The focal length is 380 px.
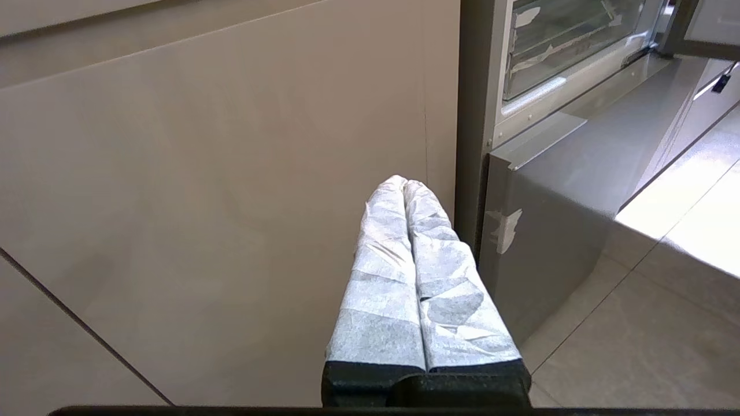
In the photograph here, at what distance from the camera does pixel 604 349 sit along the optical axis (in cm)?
113.9

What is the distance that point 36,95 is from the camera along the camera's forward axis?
0.873ft

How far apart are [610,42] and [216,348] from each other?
0.906m

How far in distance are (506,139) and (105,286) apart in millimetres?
596

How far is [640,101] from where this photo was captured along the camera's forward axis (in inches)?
31.09

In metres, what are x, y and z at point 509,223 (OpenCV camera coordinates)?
(0.246, 0.021, 0.657)

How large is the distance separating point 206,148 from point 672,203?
71.25 inches

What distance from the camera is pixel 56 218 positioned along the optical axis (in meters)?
0.311

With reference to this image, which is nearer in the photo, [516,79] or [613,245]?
[516,79]

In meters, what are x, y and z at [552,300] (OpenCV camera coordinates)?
(0.556, 0.270, 1.128)

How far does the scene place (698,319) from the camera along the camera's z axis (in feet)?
3.856

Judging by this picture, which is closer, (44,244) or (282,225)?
(44,244)

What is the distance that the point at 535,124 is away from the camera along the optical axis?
67.1 cm

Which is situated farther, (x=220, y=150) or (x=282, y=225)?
(x=282, y=225)

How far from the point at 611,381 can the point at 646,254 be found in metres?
0.543

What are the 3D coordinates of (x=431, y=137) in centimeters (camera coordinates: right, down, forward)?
(9.2, -10.8, 55.4)

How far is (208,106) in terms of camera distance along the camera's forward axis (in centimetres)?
34.2

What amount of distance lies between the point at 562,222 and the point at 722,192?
4.076 feet

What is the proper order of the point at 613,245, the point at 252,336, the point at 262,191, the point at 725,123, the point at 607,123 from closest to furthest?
the point at 262,191
the point at 252,336
the point at 607,123
the point at 613,245
the point at 725,123

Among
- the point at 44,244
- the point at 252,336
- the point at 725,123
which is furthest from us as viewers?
the point at 725,123

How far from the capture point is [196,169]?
0.364m

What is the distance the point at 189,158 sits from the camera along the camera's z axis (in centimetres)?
35.4

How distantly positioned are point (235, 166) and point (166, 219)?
0.084 metres
